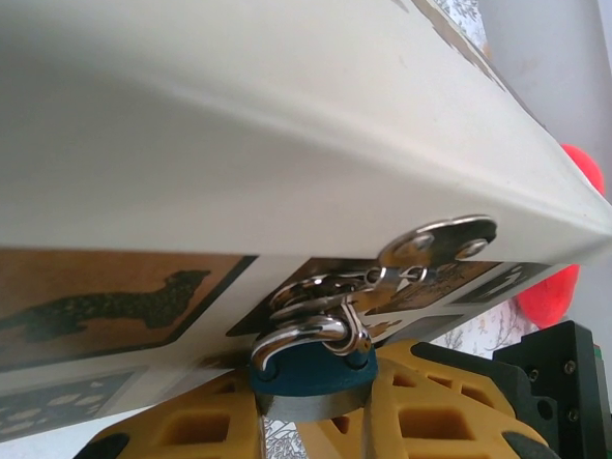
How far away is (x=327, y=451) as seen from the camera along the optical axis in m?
0.12

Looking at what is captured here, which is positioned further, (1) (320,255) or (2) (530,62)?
(2) (530,62)

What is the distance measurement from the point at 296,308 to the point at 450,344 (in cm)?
31.8

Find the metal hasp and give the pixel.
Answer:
(434, 244)

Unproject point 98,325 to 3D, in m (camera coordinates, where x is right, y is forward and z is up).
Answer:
(-0.032, 0.063, -0.015)

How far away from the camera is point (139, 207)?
0.04 metres

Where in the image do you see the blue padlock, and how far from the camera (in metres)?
(311, 372), 0.081 metres

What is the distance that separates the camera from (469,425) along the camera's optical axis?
6.5cm

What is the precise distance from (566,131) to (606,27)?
0.13 metres

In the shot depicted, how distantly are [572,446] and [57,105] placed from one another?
0.15 m

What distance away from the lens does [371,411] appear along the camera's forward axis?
0.07m

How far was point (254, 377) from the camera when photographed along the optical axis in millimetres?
81

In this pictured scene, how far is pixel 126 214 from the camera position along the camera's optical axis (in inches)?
1.78

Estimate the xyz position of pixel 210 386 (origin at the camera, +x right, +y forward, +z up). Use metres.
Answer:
(-0.019, 0.080, -0.031)

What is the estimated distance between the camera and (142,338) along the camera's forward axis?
7.1 cm

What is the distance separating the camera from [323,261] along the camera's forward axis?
0.07m

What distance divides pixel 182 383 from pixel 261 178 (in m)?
0.07

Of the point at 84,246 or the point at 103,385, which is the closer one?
the point at 84,246

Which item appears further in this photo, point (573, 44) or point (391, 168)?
point (573, 44)
